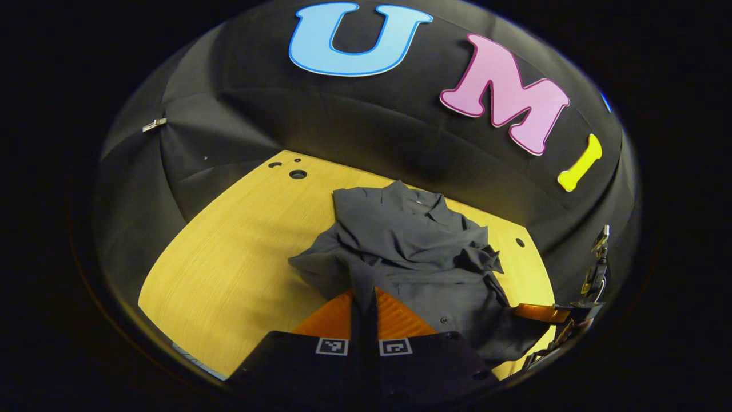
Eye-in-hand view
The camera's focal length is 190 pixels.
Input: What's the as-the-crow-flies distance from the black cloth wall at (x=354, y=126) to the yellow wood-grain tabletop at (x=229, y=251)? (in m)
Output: ~0.436 meters
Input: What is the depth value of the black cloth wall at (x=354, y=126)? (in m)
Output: ~0.429 meters
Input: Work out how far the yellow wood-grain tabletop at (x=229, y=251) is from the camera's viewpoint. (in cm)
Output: ~26.6 centimeters
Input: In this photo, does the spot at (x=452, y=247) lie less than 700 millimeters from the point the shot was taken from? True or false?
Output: true
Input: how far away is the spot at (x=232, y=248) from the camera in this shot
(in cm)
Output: ~27.4 centimeters
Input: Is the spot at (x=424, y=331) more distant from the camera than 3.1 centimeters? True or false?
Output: true
